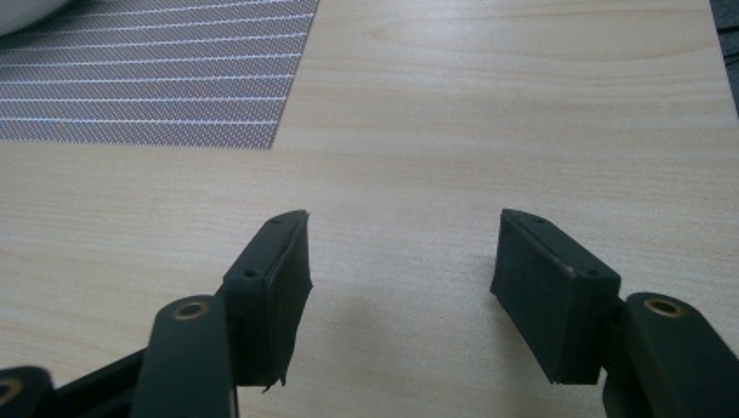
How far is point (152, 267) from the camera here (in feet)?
0.492

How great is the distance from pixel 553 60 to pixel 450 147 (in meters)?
0.055

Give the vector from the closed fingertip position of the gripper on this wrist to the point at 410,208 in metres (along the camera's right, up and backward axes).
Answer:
(0.006, 0.007, -0.025)

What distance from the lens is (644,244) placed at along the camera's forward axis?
11.6cm

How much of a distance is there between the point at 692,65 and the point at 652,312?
0.407 feet

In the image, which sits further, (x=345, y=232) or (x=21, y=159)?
(x=21, y=159)

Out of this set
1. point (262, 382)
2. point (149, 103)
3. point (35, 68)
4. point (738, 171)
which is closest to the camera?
point (262, 382)

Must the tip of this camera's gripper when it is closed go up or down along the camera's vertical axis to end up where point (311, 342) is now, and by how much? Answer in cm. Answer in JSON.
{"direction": "down", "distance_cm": 3.8}

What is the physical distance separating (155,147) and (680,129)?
0.687 feet

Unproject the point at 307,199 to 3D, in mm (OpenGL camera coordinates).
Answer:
(-24, 4, -147)

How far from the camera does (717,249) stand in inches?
4.40

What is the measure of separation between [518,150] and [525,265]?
0.069m

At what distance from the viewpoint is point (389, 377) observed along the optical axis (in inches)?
4.61

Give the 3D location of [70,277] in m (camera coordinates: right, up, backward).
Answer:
(-0.124, -0.029, -0.157)

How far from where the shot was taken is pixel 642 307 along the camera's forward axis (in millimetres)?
61

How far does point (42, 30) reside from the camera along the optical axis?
0.231 meters

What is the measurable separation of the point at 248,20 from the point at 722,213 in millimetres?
212

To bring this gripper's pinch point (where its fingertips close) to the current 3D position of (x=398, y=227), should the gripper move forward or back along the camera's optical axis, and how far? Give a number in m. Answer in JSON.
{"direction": "forward", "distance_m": 0.023}

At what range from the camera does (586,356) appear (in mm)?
67

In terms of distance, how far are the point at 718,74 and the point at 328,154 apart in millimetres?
143

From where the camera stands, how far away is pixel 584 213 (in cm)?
12.4

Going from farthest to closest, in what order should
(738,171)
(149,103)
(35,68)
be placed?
1. (35,68)
2. (149,103)
3. (738,171)

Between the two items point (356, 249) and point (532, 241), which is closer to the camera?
point (532, 241)

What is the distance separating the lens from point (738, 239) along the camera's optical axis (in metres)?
0.112

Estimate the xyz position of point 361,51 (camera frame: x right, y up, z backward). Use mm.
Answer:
(-3, 71, -170)

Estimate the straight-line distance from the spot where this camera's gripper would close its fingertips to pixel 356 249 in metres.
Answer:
0.028
